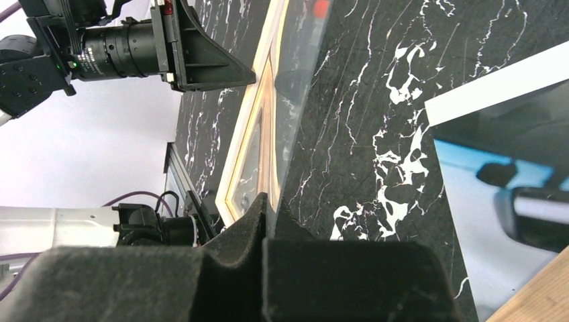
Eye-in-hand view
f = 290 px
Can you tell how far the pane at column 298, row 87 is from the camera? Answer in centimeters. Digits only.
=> 30.5
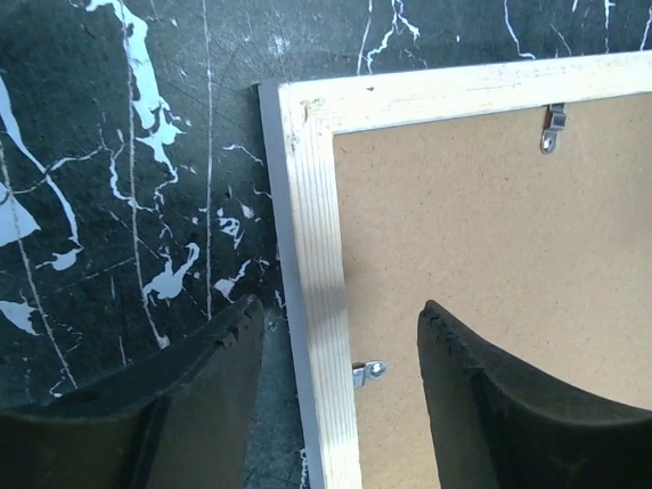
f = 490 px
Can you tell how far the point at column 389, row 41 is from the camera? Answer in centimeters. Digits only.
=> 16.2
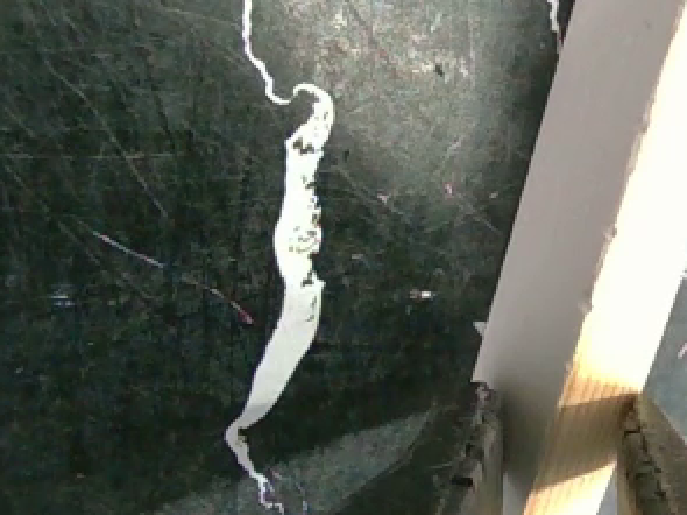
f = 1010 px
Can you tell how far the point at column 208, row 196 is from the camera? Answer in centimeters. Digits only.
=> 12.2
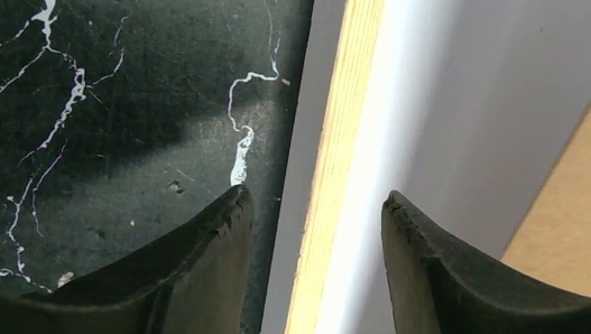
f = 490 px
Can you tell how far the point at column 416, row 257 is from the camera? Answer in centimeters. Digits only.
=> 9.4
